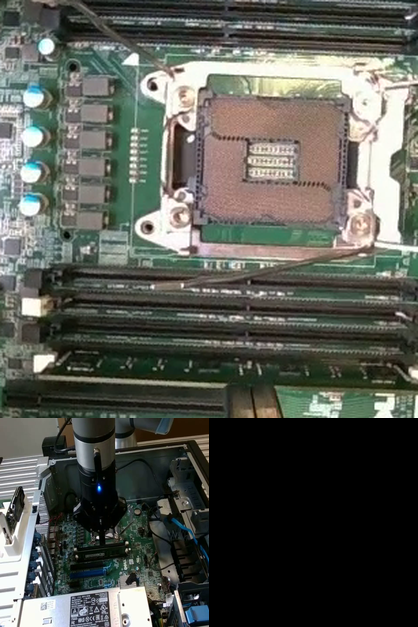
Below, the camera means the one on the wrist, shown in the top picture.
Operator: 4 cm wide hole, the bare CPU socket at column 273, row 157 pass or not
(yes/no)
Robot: no
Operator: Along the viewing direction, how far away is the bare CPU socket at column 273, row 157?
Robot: Close to 21.2 cm.
